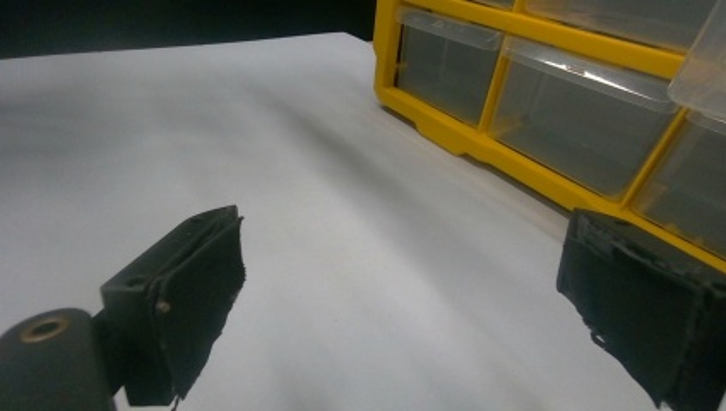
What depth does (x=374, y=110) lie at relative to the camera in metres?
0.403

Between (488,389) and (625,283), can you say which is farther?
(488,389)

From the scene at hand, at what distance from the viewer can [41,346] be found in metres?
0.053

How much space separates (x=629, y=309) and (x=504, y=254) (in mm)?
176

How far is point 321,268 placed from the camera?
219 millimetres

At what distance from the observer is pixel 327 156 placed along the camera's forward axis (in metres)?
0.319

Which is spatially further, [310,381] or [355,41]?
[355,41]

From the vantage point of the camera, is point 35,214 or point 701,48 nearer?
point 701,48

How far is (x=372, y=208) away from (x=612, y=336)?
20.0cm

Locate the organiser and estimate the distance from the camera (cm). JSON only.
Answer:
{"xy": [514, 77], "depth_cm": 27.9}

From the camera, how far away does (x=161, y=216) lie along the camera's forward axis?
0.799ft

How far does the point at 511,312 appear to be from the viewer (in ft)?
0.668

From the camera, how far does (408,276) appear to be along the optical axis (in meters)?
0.219

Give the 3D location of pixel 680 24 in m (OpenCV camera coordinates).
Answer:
(0.169, -0.096, 0.197)

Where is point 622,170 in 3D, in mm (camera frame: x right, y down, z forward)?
(169, -22, 240)

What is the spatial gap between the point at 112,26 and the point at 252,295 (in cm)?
48.2

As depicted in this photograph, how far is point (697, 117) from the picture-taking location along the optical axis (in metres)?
0.194

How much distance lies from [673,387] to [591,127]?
0.227 m
